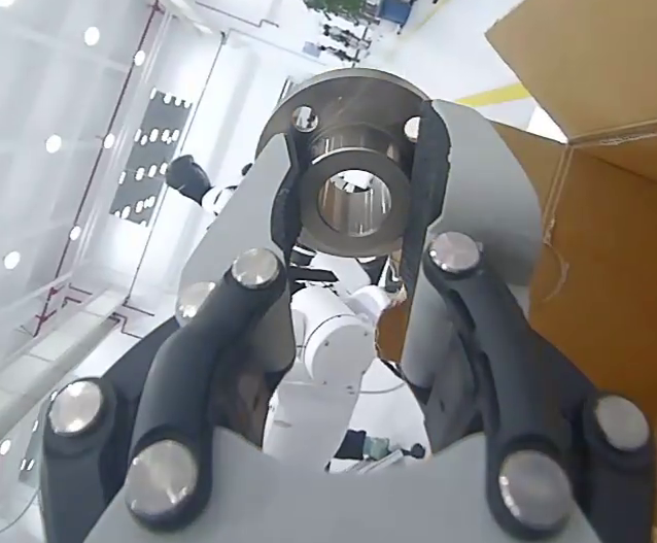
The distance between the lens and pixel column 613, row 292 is 0.419 m.
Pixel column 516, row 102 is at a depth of 2.372 m.
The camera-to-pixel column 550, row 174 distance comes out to 0.403 m.
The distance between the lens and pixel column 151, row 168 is 8.239 m.
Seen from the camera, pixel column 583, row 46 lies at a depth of 0.271 m.
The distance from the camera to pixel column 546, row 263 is 0.414 m.
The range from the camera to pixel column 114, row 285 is 8.781 m.
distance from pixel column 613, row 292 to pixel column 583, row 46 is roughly 0.230 m
